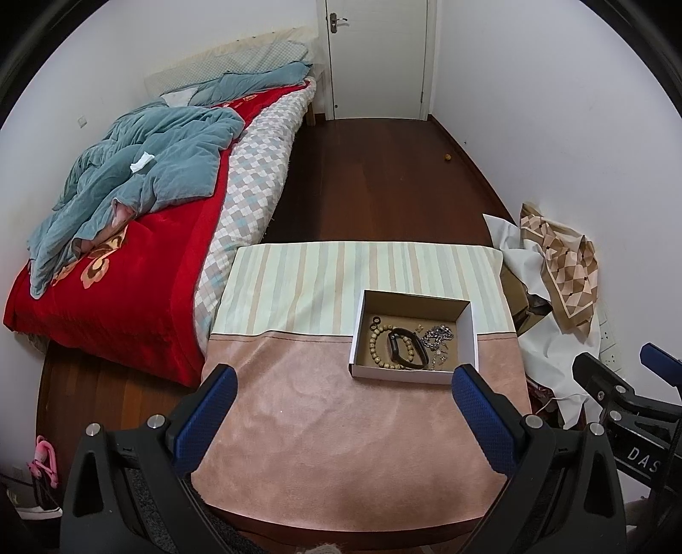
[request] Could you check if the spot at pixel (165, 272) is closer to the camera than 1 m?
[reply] Yes
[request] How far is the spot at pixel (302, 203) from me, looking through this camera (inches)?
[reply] Roughly 52.5 in from the viewpoint.
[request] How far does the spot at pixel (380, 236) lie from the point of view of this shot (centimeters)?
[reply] I'd say 118.0 cm.
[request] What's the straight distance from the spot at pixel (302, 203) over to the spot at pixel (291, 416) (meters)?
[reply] Looks like 1.178 m.
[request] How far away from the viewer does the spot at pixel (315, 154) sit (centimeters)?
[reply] Its depth is about 164.3 cm.
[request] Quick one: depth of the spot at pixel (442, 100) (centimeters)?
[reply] 161.8 cm from the camera.
